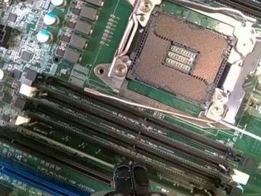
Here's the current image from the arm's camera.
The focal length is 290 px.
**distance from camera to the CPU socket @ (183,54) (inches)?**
7.7 in

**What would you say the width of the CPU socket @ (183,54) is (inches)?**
2.3 in

